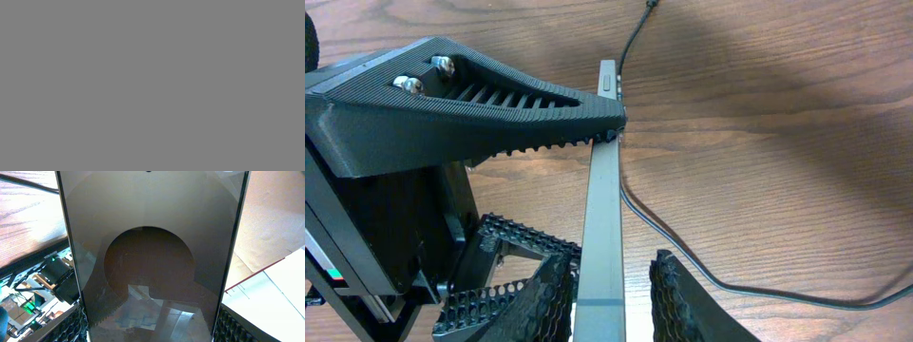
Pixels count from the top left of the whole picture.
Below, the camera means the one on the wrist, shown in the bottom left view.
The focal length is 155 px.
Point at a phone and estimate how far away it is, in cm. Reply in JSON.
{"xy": [152, 241], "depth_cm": 7.7}
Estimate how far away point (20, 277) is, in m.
0.38
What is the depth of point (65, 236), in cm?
48.3
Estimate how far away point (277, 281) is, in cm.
255.5
